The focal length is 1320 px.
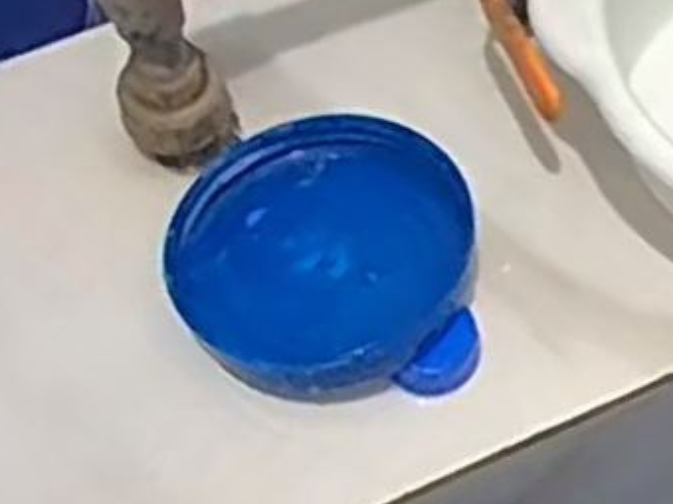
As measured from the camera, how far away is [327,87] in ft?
2.02

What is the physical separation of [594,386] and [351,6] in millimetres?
228

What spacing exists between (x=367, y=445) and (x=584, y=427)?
90mm

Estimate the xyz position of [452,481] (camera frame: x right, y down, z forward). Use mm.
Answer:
(47, 92, 526)

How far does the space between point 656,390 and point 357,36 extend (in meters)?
0.22

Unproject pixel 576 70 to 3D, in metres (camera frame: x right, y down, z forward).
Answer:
(0.091, -0.069, 0.504)

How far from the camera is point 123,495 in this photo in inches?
20.70

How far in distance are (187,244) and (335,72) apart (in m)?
0.12

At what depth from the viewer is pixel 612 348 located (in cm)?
54.9

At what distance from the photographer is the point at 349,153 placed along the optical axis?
22.26 inches

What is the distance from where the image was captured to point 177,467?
530 mm

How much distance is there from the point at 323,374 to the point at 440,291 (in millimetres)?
59

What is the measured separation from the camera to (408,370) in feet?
1.70

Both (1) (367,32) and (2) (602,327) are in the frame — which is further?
(1) (367,32)

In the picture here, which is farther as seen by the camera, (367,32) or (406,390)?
(367,32)

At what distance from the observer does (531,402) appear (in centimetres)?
52.5

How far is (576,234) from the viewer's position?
1.861 feet

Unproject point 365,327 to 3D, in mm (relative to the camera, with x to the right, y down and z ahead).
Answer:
(12, 30, 530)

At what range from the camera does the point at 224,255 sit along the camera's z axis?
55.9 centimetres

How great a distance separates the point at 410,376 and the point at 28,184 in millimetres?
206

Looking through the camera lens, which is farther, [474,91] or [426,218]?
[474,91]
